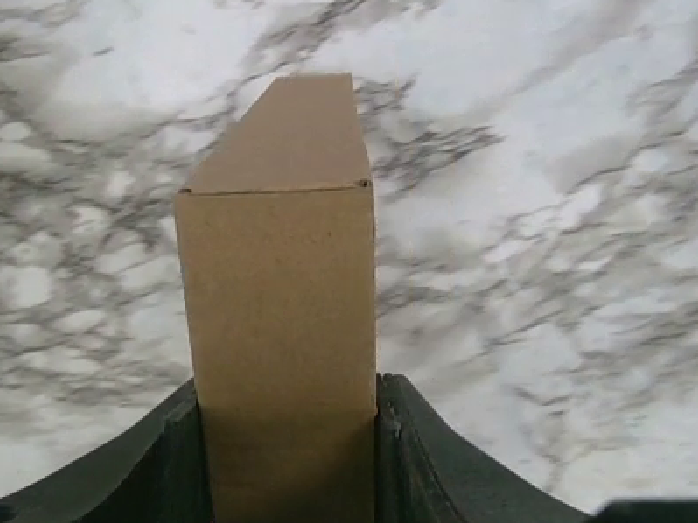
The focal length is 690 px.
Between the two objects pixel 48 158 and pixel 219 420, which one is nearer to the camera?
pixel 219 420

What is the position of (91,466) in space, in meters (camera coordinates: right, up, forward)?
(-0.035, -0.027, 0.089)

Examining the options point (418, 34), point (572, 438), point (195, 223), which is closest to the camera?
point (195, 223)

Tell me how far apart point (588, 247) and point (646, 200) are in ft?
0.138

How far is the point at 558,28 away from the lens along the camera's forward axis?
0.386 meters

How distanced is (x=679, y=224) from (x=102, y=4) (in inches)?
13.03

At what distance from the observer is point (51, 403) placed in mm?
335

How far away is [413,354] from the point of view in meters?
0.353

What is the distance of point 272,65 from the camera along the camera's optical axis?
37.0 cm

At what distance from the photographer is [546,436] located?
1.154 feet

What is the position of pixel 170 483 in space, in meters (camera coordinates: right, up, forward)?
(-0.025, -0.031, 0.092)

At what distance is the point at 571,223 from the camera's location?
37.0 centimetres

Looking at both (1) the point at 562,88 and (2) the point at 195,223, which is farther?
(1) the point at 562,88

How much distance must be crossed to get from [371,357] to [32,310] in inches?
10.90

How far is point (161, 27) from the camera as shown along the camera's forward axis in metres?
0.368

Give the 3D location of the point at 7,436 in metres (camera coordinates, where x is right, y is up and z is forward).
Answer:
(-0.170, -0.087, 0.331)

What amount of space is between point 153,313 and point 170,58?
135 mm

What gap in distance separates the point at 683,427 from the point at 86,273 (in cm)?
32.0

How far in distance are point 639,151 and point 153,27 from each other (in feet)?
0.885

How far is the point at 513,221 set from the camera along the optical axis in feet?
1.206

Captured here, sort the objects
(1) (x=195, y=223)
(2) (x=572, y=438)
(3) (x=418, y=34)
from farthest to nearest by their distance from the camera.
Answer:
(3) (x=418, y=34) → (2) (x=572, y=438) → (1) (x=195, y=223)

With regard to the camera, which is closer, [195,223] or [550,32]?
[195,223]

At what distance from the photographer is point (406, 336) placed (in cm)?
35.4
